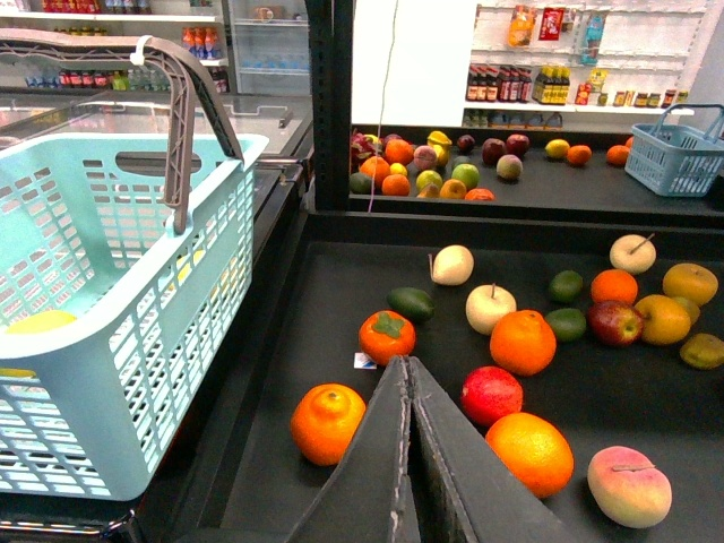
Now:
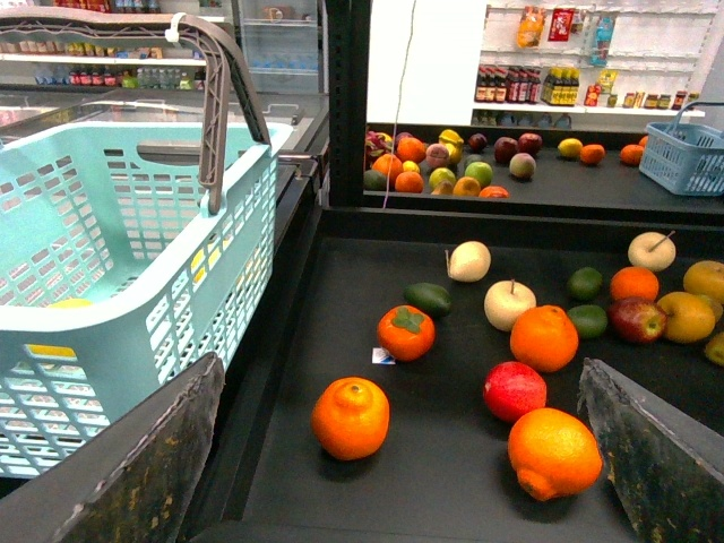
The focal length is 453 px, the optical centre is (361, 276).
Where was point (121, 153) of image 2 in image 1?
[100, 164]
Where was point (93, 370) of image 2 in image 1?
[56, 391]
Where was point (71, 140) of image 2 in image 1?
[50, 152]
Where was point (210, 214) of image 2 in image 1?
[176, 234]
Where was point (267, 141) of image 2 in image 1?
[239, 157]
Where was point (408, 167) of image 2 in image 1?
[395, 170]
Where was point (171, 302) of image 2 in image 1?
[136, 321]
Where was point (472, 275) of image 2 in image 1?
[455, 279]
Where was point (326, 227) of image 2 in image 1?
[311, 232]
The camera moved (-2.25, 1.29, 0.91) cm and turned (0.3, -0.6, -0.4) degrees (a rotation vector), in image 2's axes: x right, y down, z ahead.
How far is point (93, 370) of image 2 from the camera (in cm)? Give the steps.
Same point in image 1: (56, 391)
Lens distortion: small
Corrected for the turn = (56, 391) rotated by (-0.3, 0.6, 0.4) degrees = (62, 391)
Shift in x = 62 - 93 = -31 px
Pixels from centre = 62 - 361 = -299 px
Depth = (focal length * move right - pixels from centre * move ahead) / shift = (453 * (-2.25) - (-299) * 0.91) / (-31) = (-1019.25 - (-272.09)) / (-31) = -747.16 / (-31) = 24.1 cm
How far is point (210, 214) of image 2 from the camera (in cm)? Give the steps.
Same point in image 1: (176, 234)
Lens distortion: small
Corrected for the turn = (176, 234) rotated by (-0.3, 0.6, 0.4) degrees = (182, 235)
Shift in x = 182 - 210 = -28 px
Pixels from centre = 182 - 361 = -179 px
Depth = (focal length * move right - pixels from centre * move ahead) / shift = (453 * (-2.25) - (-179) * 0.91) / (-28) = (-1019.25 - (-162.89)) / (-28) = -856.36 / (-28) = 30.6 cm
